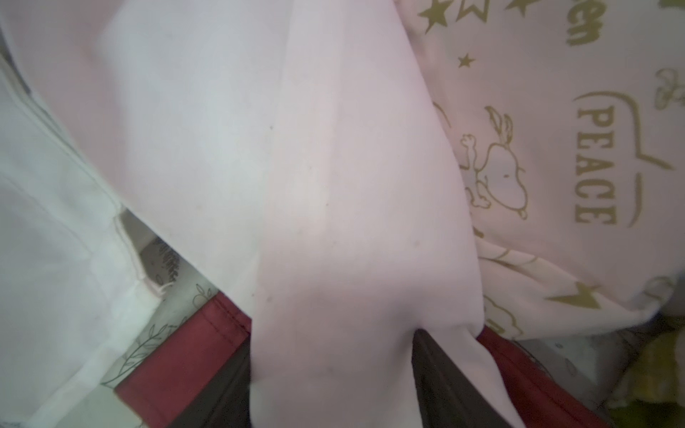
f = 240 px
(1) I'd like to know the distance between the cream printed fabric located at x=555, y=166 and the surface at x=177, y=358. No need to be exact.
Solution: Close to 185 mm.
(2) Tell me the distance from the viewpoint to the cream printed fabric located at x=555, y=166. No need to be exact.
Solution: The depth is 103 mm.
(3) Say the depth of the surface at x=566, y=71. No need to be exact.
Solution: 103 mm.
